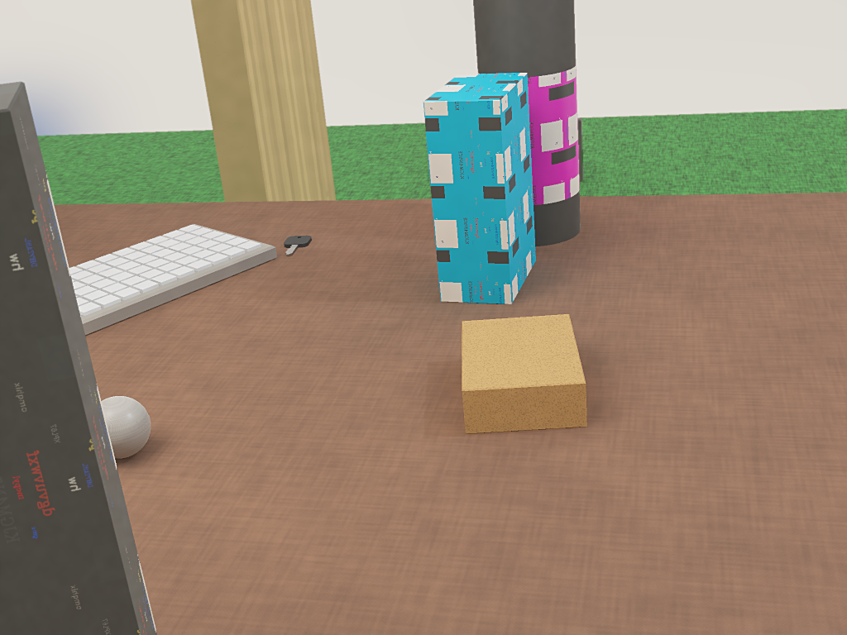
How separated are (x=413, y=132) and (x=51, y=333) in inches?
190.15

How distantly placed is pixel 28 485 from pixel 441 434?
0.326m

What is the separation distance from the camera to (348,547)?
56.5 centimetres

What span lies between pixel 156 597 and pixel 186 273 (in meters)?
0.437

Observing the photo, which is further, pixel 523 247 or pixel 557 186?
pixel 557 186

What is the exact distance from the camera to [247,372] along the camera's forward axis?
773 mm

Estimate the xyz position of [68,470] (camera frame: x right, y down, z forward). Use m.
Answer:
(-0.130, 0.056, 0.382)

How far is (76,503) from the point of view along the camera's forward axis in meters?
0.388

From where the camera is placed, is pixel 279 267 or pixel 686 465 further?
pixel 279 267

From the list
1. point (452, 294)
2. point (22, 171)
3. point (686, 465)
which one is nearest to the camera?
point (22, 171)

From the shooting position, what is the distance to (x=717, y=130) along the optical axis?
183.48 inches

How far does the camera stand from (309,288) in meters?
0.916

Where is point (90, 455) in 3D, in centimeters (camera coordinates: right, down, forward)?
(-12.1, 5.0, 38.2)

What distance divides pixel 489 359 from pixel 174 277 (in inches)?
14.10

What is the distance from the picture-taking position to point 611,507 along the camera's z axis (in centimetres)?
57.8

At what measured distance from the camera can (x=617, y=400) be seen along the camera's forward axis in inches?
27.02

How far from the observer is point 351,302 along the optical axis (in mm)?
878

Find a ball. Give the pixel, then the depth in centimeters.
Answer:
(126, 425), 65.3 centimeters
